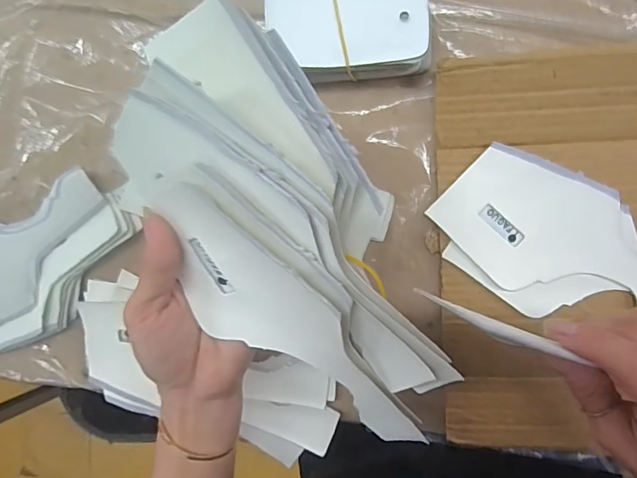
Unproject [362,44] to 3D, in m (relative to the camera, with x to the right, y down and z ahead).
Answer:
(0.029, -0.127, 0.275)

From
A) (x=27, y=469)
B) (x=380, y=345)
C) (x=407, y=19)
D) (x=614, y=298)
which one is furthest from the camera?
(x=27, y=469)

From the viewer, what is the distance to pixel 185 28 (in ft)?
0.686

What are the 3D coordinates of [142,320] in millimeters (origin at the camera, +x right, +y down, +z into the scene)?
(-91, 42, 247)

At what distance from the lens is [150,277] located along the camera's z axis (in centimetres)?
24.6

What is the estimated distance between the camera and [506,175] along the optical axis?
289 mm

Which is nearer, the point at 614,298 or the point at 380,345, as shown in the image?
the point at 380,345

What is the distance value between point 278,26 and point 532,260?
0.766 feet

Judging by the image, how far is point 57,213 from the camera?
36.5 cm

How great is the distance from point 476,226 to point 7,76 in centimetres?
37.9

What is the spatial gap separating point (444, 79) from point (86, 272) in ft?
1.042

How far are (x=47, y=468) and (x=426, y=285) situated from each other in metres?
1.419

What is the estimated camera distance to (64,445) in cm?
133.3

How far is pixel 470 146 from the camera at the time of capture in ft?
0.972

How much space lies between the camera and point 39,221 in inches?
14.63

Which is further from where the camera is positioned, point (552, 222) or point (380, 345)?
point (552, 222)

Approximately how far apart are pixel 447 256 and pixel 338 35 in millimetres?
168

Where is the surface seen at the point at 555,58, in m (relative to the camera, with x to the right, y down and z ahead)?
(0.156, -0.119, 0.265)

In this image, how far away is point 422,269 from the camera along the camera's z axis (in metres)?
0.322

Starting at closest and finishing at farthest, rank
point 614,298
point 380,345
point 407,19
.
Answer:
point 380,345, point 407,19, point 614,298

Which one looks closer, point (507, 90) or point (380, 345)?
point (380, 345)

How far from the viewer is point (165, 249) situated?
24.7 centimetres

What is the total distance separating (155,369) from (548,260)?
25.6 cm
